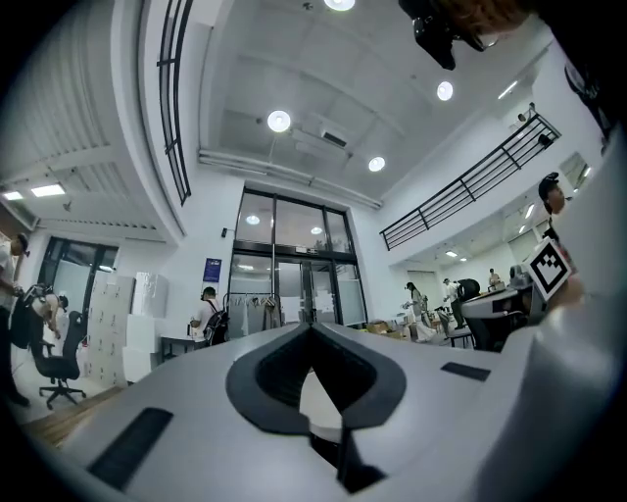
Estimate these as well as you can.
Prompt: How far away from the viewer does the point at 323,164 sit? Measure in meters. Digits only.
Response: 3.7

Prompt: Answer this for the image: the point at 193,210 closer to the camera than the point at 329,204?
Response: yes

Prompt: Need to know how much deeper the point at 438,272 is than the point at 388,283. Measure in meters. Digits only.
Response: 0.7

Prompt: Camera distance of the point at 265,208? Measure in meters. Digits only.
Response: 3.4

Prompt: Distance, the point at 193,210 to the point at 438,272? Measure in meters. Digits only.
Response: 7.3

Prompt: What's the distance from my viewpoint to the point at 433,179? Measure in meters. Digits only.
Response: 2.9

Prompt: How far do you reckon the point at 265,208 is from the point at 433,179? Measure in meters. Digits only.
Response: 4.3

